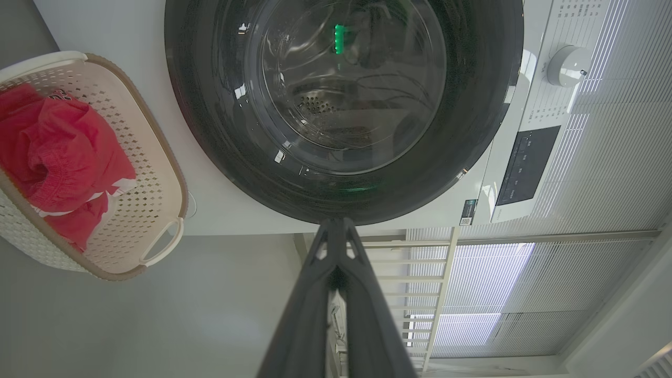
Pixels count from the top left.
Question: closest to cam between the surface at (x=468, y=274) and the surface at (x=258, y=126)?
Answer: the surface at (x=258, y=126)

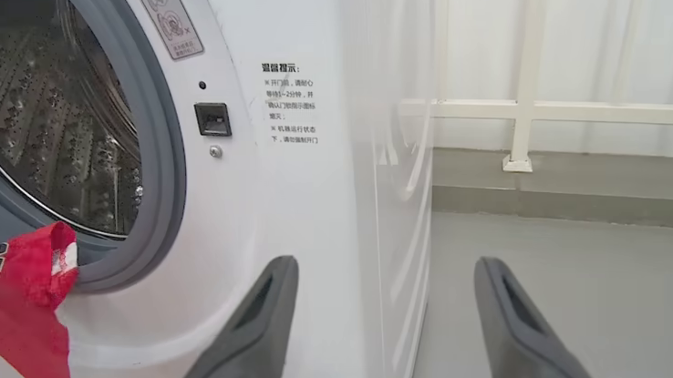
Question: closest to cam between the surface at (x=281, y=25) and the surface at (x=139, y=286)?
Answer: the surface at (x=281, y=25)

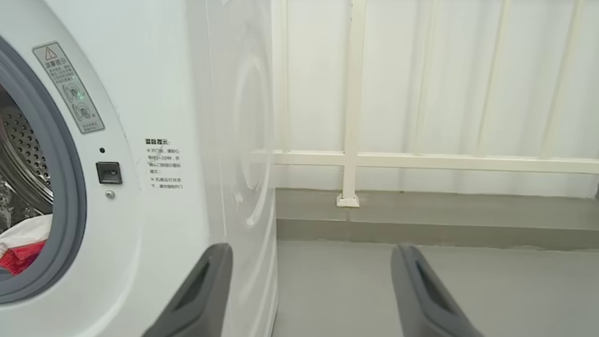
Question: closest to cam between the surface at (x=297, y=220) and the surface at (x=147, y=52)?
Answer: the surface at (x=147, y=52)

